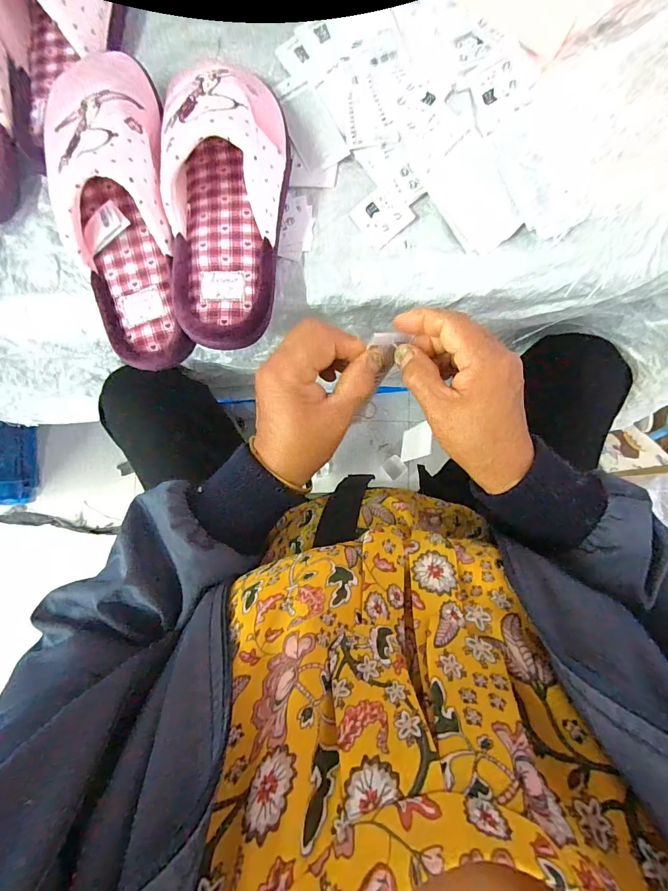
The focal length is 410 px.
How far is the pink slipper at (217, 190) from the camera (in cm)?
31.1
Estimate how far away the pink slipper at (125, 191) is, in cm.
31.7
